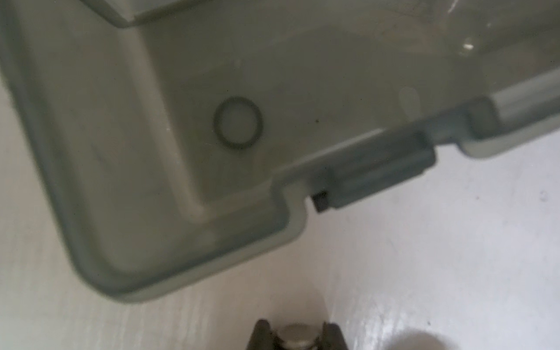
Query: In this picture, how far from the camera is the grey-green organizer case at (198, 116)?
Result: 9.2 cm
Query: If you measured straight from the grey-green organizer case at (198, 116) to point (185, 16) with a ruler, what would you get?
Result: 2.8 cm
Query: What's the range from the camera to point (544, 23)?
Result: 8.8 cm
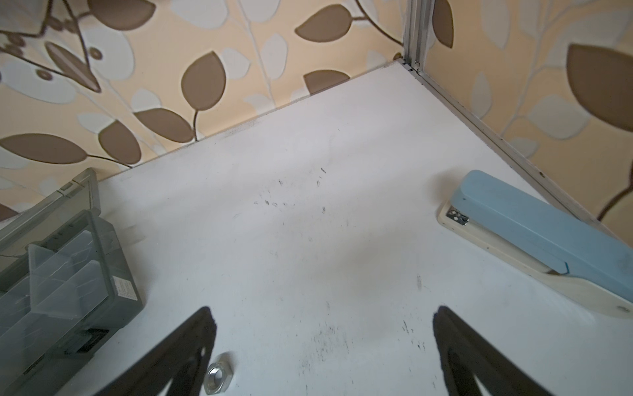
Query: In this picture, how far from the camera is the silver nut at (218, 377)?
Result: 23.1 cm
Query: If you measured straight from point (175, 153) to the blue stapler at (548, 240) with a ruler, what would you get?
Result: 59.4 cm
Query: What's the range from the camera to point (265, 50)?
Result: 42.6 cm
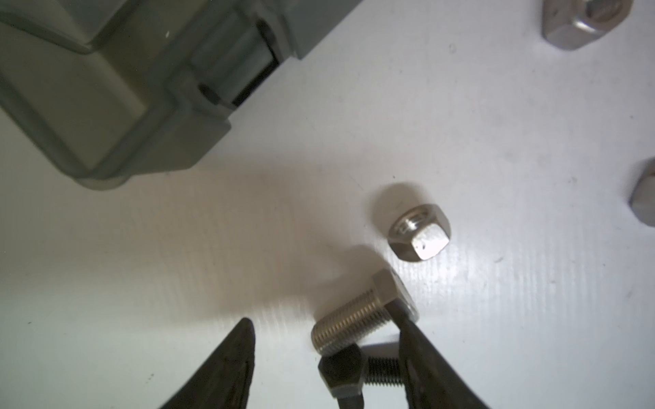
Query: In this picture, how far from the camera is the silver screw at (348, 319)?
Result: 11.1 cm
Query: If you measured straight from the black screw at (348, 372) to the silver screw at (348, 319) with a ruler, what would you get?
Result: 2.1 cm
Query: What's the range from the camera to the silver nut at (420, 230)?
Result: 8.7 cm
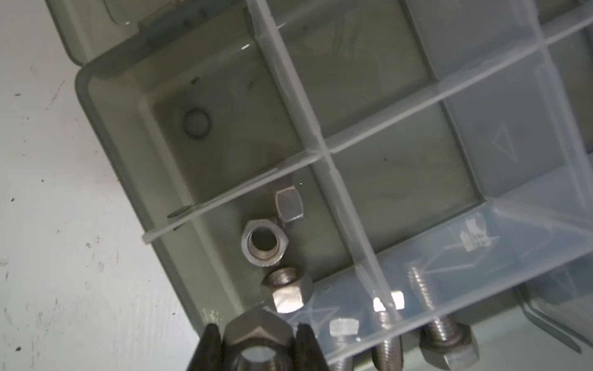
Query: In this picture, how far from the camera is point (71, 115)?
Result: 13.9 cm
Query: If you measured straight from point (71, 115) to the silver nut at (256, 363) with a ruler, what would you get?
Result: 15.4 cm
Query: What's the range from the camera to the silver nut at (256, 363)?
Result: 9.0 cm
